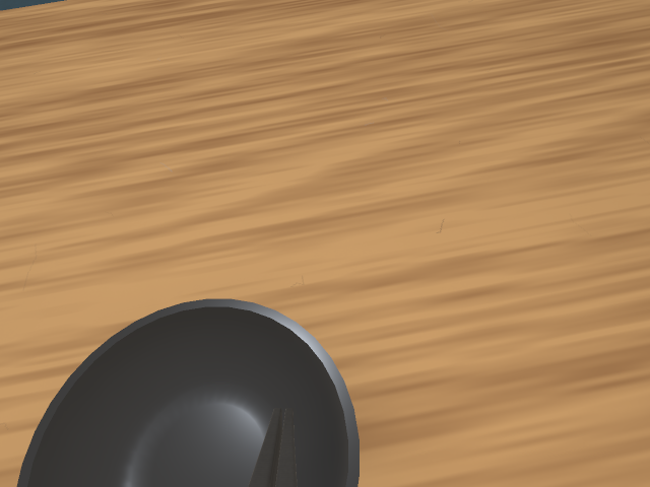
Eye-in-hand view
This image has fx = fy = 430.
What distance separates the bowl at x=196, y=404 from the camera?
Around 143 millimetres

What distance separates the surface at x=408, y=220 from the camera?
Around 185 millimetres

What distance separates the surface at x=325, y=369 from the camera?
Around 127 millimetres

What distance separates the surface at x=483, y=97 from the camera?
Around 226 millimetres

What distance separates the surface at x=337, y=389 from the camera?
Around 123 millimetres

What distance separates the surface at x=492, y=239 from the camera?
Around 176 millimetres

